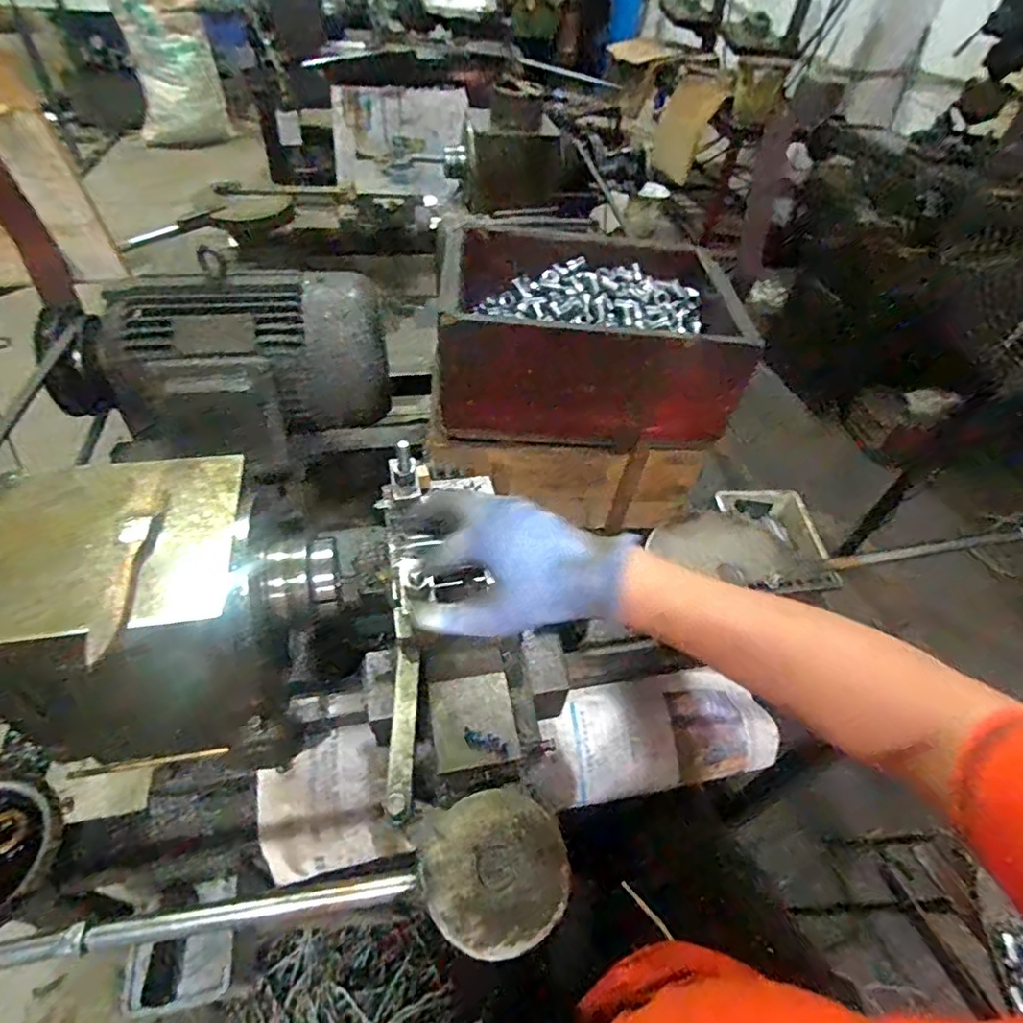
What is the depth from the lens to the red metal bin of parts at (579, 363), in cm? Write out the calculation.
Edge pixels: (436, 335), (759, 335)
Actual size across the line of sight ≈ 41.4 cm
Size in pixels = 759 − 436 = 323 px
Focal length ≈ 570 px
Depth = focal length × actual size ÷ size in pixels = 570 × 41.4 ÷ 323 = 73.1 cm
